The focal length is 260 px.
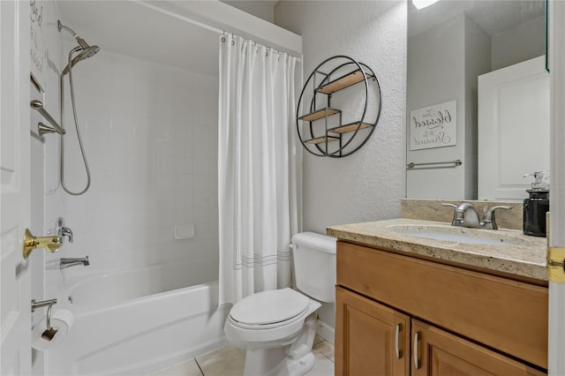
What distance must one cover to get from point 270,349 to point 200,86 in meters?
2.30

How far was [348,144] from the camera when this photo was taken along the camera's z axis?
168cm

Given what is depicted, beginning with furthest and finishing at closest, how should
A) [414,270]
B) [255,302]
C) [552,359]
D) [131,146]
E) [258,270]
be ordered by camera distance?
[131,146] > [258,270] > [255,302] > [414,270] > [552,359]

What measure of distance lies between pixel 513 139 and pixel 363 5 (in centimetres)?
116

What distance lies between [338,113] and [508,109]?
2.93 ft

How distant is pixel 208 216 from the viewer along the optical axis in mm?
2605

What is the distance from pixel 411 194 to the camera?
137cm

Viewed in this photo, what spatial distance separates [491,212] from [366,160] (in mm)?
676

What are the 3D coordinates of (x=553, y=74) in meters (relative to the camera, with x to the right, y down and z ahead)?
(0.40, -0.17, 0.39)

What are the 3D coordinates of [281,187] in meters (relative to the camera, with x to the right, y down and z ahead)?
(-0.01, 0.00, 1.95)

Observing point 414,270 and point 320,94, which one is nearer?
point 414,270

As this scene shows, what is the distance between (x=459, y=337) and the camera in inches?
27.7

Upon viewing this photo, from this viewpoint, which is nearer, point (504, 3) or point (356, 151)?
point (504, 3)

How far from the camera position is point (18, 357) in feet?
1.79

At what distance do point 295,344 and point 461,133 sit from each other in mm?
1468

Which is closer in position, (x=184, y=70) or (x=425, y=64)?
(x=425, y=64)

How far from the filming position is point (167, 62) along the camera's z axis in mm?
2311

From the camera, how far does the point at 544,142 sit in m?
0.97

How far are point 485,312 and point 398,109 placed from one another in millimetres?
1080

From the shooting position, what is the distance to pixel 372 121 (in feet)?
5.11

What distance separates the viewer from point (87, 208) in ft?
6.76

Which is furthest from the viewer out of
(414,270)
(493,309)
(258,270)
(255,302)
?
(258,270)

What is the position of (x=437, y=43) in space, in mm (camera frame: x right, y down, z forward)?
(762, -710, 1291)
